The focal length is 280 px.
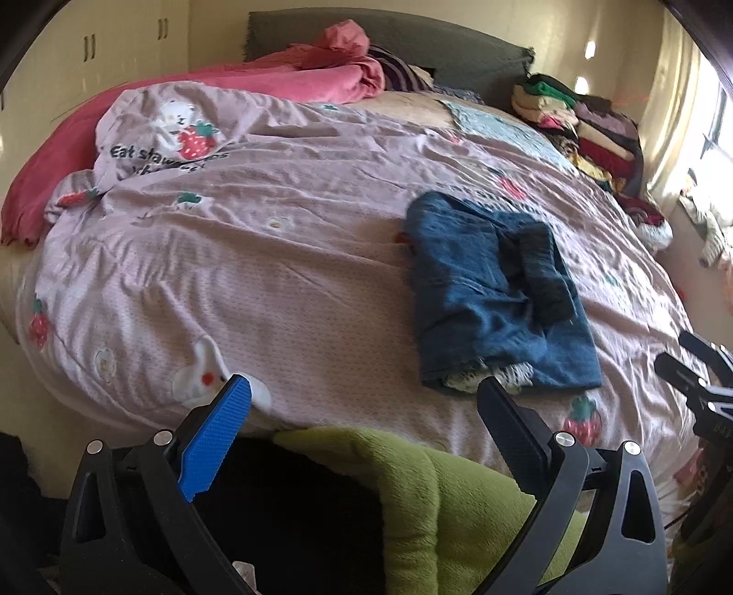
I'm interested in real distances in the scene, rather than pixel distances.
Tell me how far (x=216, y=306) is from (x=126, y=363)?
0.328 ft

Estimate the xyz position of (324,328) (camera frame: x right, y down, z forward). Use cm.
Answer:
(-2.9, 2.1, 20.8)

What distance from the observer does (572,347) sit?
20.7 centimetres

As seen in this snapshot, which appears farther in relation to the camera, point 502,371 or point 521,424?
point 502,371

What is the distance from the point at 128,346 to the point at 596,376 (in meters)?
0.413

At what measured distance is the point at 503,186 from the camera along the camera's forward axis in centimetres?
42.2

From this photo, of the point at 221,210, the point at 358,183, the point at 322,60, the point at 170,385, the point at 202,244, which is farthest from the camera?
the point at 322,60

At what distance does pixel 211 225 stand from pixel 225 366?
14.8 centimetres

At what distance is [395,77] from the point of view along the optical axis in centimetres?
115.0

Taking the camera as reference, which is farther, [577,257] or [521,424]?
[577,257]

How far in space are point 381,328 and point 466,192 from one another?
27.7 cm

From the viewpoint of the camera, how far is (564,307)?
0.173m

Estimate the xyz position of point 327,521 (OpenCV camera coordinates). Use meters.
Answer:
(-0.022, 0.134, 0.131)

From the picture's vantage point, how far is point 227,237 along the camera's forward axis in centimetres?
24.1

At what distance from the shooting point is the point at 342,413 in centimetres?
17.9

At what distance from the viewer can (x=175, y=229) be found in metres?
0.241

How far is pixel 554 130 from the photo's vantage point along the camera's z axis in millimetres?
1187

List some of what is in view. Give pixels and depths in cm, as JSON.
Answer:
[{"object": "blue denim pants", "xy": [490, 298], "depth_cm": 18.1}, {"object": "pink strawberry-print duvet", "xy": [275, 256], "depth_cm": 23.5}, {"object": "green fleece garment", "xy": [440, 494], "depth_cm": 11.6}]
